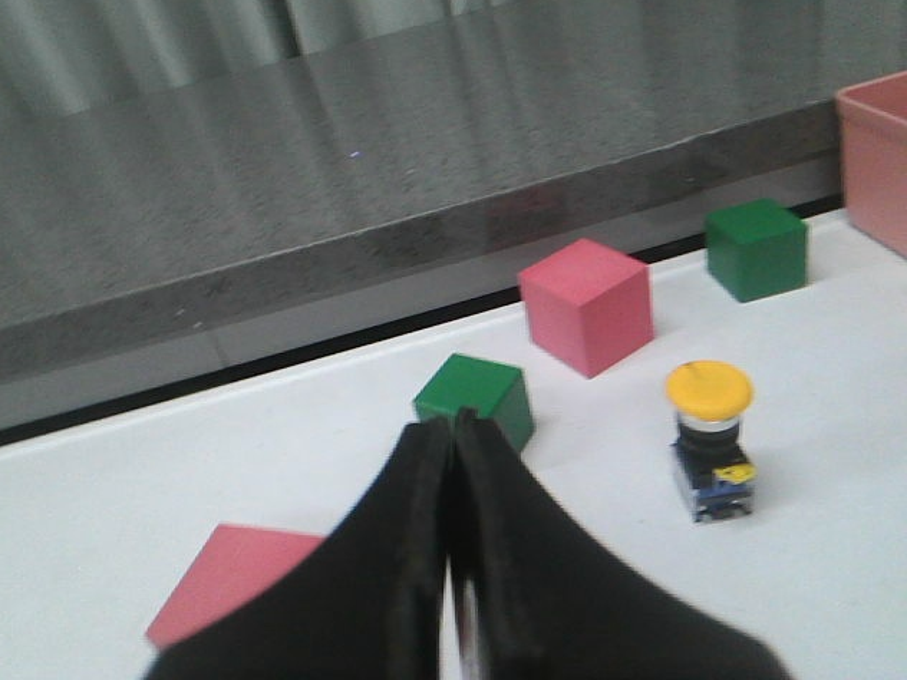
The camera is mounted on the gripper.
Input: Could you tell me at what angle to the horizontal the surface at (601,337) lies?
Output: Around 89 degrees.
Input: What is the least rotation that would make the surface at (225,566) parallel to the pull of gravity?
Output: Around 88 degrees.
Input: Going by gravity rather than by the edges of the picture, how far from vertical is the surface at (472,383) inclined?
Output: Around 89 degrees.
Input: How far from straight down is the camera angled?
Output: Around 54 degrees.
